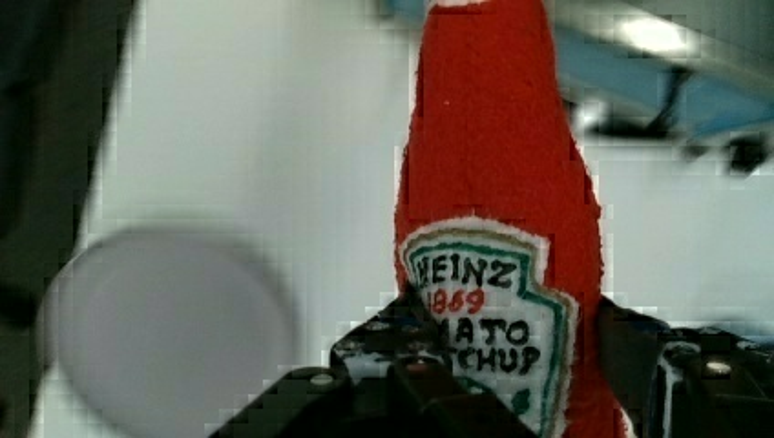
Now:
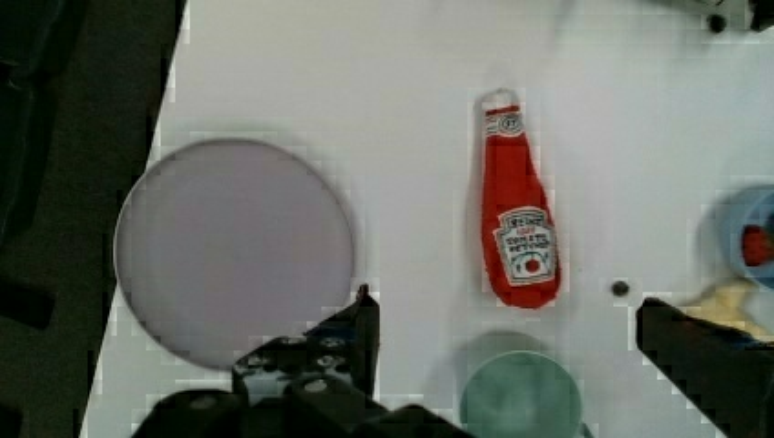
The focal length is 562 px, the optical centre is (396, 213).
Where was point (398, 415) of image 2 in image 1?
on the gripper
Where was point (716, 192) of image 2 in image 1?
out of view
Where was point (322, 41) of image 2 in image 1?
out of view
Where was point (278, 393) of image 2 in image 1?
on the gripper
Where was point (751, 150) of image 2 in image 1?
out of view
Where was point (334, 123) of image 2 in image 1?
out of view
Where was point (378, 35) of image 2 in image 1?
out of view
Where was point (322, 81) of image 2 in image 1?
out of view
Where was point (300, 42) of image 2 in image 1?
out of view
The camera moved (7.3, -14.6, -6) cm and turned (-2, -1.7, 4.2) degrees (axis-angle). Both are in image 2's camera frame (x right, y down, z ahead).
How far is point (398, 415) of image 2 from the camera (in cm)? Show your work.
Match in image 1: it moves with the camera, so can't triangulate
Depth by eye ~ 8.6 cm
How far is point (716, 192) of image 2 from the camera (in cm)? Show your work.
Match in image 1: out of view, so can't triangulate
Depth by eye ~ 54.1 cm
